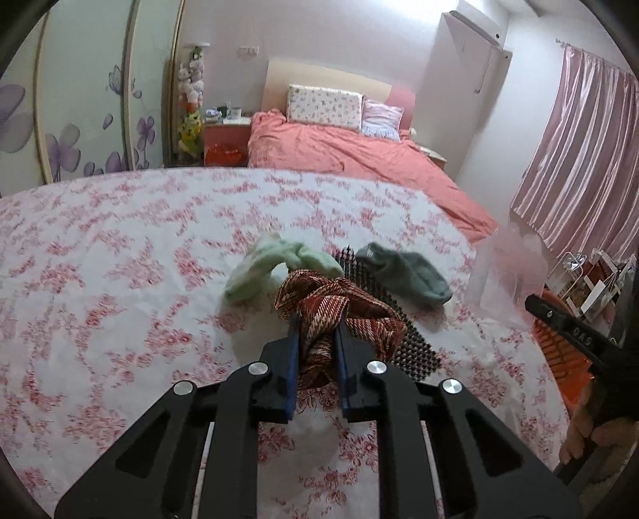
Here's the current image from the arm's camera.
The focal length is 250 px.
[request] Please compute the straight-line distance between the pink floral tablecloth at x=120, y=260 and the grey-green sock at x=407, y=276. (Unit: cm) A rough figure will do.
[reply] My estimate is 29 centimeters.
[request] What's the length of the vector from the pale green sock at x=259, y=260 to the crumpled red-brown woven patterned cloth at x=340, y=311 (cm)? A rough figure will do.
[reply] approx 9 centimeters
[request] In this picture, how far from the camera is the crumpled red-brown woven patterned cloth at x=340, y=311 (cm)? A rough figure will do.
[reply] Approximately 11 centimeters.
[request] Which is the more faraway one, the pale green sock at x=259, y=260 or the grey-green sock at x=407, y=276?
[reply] That's the grey-green sock.
